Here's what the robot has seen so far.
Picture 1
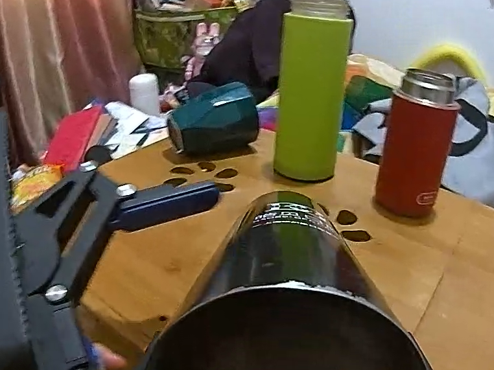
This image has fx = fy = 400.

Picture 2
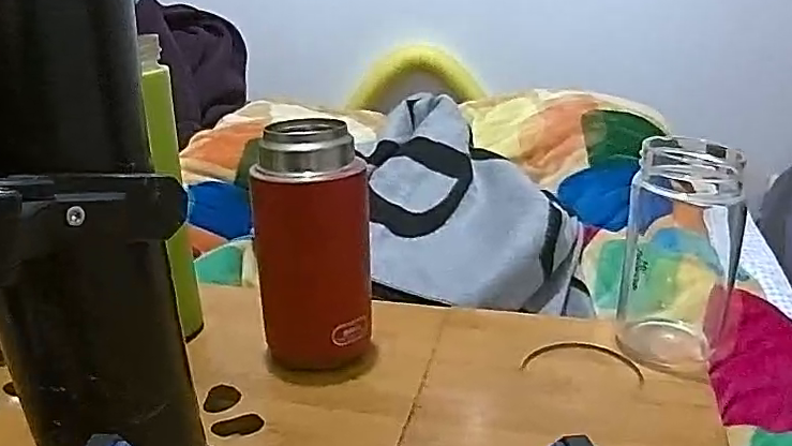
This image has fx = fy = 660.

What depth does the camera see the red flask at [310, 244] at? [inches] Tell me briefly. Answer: Maybe 13.0 inches.
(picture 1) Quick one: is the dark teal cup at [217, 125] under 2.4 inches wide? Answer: nope
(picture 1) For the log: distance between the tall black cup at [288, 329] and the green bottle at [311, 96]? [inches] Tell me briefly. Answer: Somewhere around 11.6 inches.
